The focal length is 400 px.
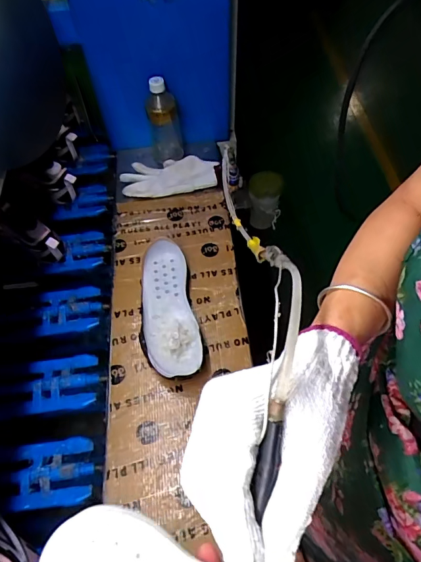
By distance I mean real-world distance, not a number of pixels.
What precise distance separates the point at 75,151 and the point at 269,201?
449mm

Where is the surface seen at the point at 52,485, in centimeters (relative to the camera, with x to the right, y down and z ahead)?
(-23.0, 29.9, 57.9)

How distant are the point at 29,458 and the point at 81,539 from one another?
38.8cm

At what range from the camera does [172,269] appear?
71.5cm

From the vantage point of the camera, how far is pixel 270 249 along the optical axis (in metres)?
0.46

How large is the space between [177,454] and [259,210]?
0.56m

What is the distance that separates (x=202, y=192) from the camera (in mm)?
832

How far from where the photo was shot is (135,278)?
0.72 meters

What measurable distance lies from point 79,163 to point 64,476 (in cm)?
64.9

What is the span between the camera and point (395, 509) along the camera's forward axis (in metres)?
0.32

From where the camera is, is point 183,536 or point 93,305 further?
point 93,305

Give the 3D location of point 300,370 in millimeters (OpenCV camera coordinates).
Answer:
(56, 56, 249)

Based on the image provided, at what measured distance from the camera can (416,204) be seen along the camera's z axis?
339 mm

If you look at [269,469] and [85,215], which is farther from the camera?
[85,215]

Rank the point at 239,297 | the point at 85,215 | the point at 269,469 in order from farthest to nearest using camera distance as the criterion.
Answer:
1. the point at 85,215
2. the point at 239,297
3. the point at 269,469

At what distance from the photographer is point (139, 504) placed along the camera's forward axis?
53.8 cm

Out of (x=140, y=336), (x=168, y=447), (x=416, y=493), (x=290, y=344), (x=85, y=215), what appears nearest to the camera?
(x=290, y=344)

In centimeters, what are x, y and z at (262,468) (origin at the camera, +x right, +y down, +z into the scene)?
(2.8, 10.1, 21.6)

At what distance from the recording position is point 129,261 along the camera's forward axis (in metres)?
0.75

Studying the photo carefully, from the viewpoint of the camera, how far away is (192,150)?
2.817 ft

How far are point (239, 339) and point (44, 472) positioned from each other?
1.164 feet

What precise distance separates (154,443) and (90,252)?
1.304ft

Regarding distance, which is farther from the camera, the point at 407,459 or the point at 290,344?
the point at 407,459
